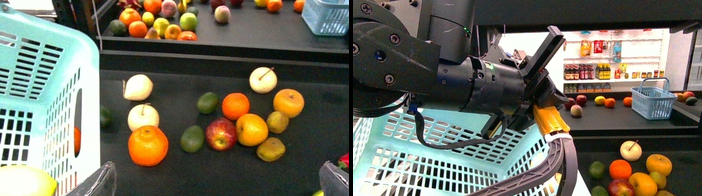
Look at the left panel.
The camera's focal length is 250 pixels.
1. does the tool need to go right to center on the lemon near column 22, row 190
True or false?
False
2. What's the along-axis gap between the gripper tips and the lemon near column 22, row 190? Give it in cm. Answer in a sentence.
Ignoring sideways offset, the lemon near column 22, row 190 is ahead of the fingertips along the approach axis by 17.2 cm.
